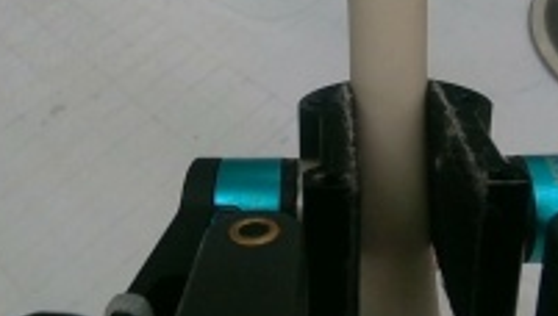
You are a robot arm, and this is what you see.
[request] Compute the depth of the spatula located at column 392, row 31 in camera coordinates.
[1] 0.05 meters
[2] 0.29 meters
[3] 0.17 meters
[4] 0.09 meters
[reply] 4
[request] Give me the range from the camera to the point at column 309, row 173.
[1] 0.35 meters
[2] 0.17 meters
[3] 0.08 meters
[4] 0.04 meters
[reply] 3
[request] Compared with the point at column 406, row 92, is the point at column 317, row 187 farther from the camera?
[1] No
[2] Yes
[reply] 1
